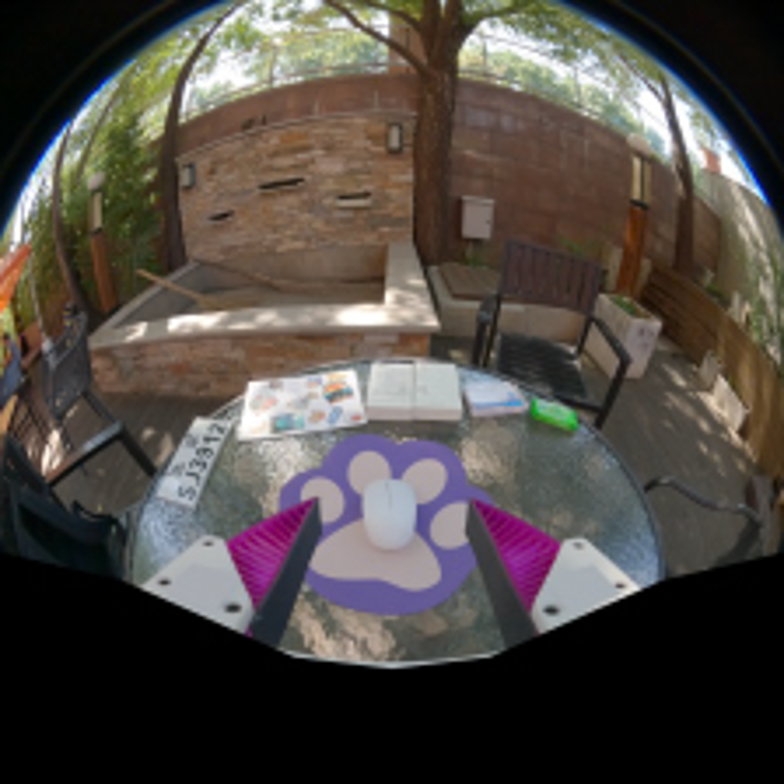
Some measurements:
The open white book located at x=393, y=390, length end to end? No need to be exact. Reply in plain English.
My estimate is 6 inches.
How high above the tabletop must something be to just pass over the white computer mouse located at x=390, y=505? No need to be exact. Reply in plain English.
It reaches 2 inches.
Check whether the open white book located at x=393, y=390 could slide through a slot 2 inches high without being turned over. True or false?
True.
